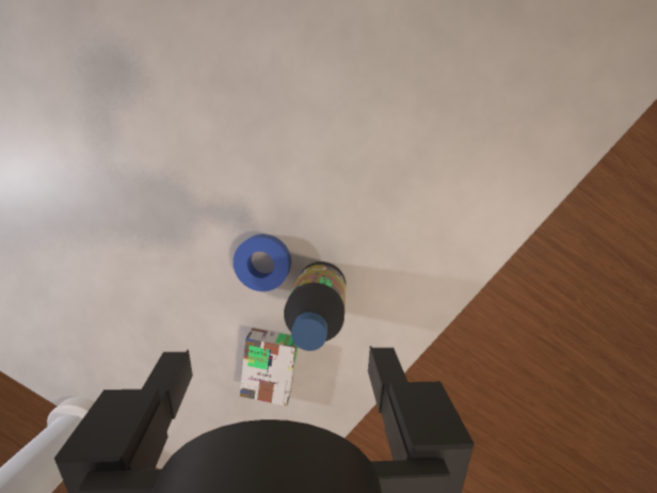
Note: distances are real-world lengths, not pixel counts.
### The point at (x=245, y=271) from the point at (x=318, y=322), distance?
141 mm

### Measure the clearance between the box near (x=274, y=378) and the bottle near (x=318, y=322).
46 mm

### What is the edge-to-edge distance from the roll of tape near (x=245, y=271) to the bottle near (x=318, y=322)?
12 mm

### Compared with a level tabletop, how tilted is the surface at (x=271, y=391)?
0°

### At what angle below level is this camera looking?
76°

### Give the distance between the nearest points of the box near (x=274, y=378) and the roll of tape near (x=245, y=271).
59 mm

